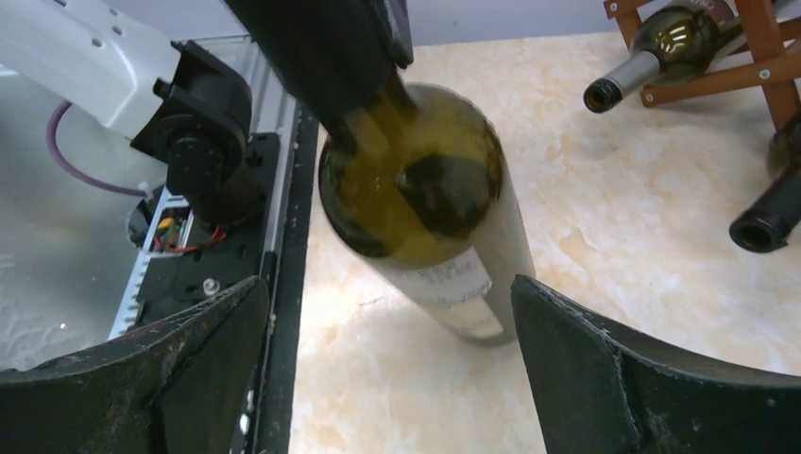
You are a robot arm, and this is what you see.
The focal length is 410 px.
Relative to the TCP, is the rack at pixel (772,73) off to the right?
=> Yep.
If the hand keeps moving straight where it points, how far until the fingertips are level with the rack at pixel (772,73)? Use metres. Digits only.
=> 0.246
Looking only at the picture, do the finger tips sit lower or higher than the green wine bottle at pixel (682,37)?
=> Lower.
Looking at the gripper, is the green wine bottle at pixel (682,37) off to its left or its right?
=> right
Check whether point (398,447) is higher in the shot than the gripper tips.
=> Nope.
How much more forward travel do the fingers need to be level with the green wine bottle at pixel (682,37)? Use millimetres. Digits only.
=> 290
